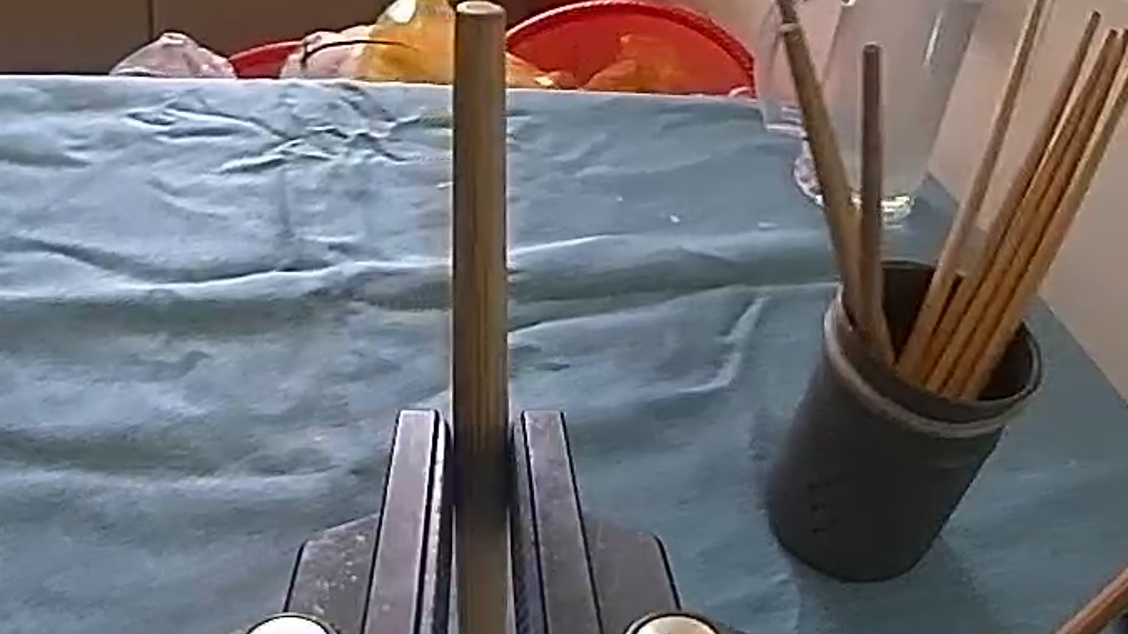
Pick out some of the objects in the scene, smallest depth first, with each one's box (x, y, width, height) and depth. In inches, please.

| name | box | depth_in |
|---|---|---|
| dark gray cup | [764, 262, 279, 320] | 13.0 |
| white plastic bag | [112, 32, 122, 46] | 38.1 |

